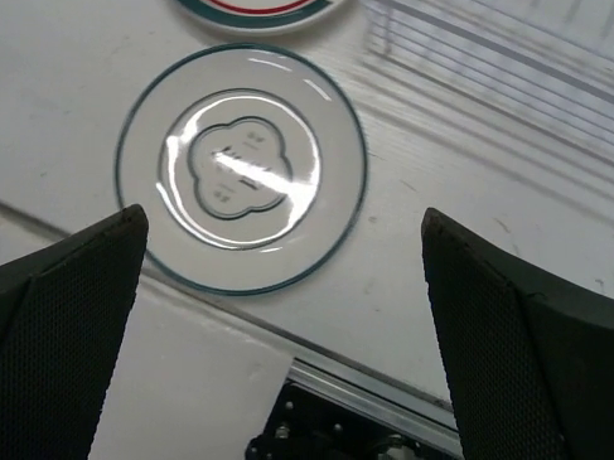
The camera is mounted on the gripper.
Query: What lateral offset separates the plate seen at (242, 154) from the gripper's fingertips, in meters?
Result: 0.045 meters left to line up with the plate seen at (242, 154).
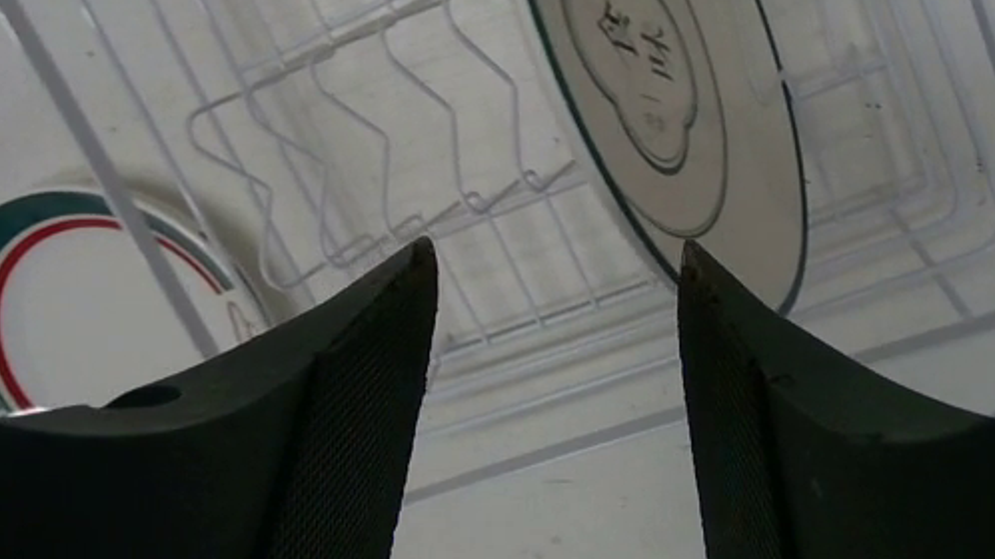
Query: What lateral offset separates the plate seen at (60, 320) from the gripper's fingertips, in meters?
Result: 0.297 meters left to line up with the plate seen at (60, 320).
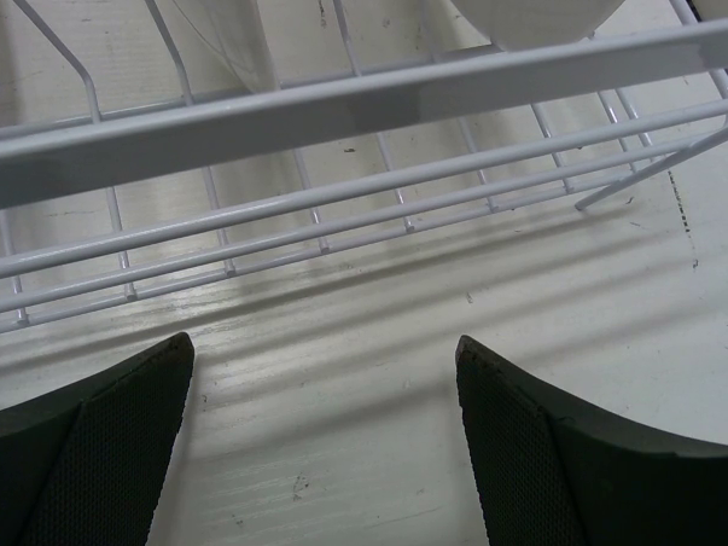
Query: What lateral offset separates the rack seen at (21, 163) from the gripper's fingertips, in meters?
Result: 0.039 meters left to line up with the rack seen at (21, 163).
